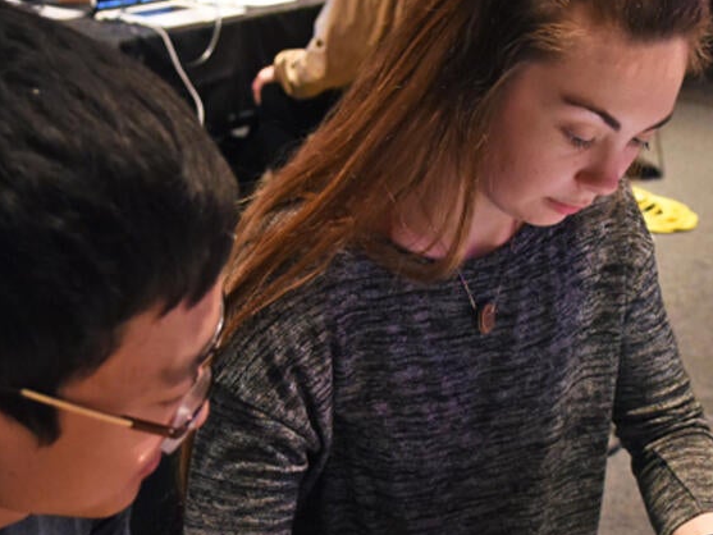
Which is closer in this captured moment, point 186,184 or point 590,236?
point 186,184

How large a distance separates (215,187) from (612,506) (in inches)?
85.3

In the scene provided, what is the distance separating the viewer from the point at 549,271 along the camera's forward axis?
4.24ft

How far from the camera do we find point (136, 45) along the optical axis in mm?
3991

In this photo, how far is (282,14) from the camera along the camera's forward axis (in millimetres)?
4605

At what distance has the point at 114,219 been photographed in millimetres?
707

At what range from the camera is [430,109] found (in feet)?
3.81

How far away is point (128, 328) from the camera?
2.43ft

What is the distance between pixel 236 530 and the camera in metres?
1.11

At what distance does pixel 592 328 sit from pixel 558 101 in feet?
1.04

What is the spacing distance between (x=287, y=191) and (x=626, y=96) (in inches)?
13.0

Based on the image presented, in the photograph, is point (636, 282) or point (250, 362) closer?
point (250, 362)

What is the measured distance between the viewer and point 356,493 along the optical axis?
1.23 metres

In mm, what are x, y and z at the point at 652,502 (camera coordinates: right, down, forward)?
(317, 252, 1325)

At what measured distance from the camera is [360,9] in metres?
3.79

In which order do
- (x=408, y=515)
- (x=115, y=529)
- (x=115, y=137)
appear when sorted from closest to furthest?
(x=115, y=137) < (x=115, y=529) < (x=408, y=515)

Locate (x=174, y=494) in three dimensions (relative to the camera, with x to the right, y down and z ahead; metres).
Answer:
(-0.18, 0.23, 1.27)

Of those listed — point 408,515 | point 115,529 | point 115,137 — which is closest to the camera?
point 115,137

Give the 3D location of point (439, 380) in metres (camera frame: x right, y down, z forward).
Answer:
(0.08, 0.11, 1.23)

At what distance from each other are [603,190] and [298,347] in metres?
0.32

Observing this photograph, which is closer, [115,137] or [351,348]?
[115,137]

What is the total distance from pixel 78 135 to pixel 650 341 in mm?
863

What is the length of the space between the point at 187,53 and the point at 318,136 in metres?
3.07
